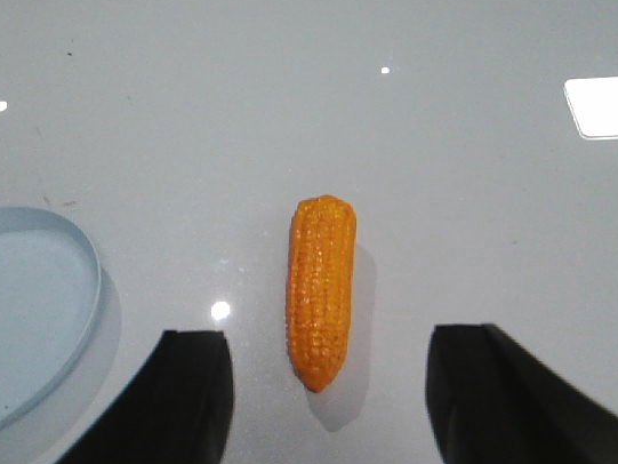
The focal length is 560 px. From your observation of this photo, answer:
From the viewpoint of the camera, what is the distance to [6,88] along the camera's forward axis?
1.866 feet

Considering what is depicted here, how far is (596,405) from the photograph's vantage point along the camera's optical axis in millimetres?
83

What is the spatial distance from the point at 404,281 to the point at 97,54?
414mm

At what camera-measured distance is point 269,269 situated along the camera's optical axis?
41.0 centimetres

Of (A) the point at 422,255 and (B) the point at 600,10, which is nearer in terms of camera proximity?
(A) the point at 422,255

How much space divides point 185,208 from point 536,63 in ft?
1.138

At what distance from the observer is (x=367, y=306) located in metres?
0.384

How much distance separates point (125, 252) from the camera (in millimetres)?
430

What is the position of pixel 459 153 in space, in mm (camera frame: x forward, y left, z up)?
(460, -124, 64)

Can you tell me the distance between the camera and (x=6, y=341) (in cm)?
39.1

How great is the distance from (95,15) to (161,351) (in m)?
0.633

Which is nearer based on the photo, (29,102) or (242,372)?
(242,372)

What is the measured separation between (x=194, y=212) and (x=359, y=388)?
0.193 m

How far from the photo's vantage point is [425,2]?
59.8 cm

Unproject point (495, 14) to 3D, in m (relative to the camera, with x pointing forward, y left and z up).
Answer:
(0.574, -0.191, 0.224)

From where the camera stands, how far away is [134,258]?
426 mm

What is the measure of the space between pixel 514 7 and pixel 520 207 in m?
0.271

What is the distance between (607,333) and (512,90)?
0.782ft

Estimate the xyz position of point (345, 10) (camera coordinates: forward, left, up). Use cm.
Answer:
(60.1, -3.9, 23.8)

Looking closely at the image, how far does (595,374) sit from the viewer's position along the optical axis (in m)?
0.342

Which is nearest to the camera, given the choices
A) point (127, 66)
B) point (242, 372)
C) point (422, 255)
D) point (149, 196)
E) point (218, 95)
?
point (242, 372)

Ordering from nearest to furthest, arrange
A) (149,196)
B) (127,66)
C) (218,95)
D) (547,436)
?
(547,436) → (149,196) → (218,95) → (127,66)

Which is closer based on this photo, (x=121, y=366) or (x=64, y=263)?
(x=121, y=366)
